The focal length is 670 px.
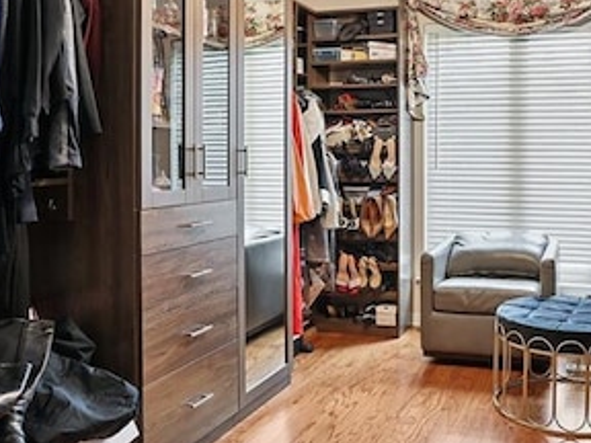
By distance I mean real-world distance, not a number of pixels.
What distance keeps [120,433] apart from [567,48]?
3356mm

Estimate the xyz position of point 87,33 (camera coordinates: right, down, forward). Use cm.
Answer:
(-67, -62, 231)

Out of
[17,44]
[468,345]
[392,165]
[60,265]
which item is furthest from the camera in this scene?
[392,165]

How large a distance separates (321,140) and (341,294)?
1055 millimetres

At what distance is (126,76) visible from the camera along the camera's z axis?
2.29 metres

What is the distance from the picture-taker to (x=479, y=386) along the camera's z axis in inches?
129

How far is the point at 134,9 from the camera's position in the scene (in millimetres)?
2261

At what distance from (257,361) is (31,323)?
1.33 m

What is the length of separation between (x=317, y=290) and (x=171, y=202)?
185 cm

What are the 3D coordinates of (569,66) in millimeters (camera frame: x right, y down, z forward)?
(1754, -991, 4016)

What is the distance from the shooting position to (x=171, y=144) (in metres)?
2.51

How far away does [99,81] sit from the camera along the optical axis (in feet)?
7.65

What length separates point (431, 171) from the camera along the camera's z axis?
4.49 m

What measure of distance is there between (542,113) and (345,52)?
53.4 inches

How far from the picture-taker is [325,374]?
3628 mm

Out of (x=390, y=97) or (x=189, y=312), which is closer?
(x=189, y=312)

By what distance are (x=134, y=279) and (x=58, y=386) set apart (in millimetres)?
387

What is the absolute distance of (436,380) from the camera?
11.2ft

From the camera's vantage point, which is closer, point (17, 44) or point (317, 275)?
point (17, 44)

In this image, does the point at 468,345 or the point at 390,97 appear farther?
the point at 390,97

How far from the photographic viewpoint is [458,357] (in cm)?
364

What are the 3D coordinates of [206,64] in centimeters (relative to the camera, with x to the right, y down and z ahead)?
(-33, -61, 265)

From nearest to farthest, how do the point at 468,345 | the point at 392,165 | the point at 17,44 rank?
the point at 17,44 → the point at 468,345 → the point at 392,165
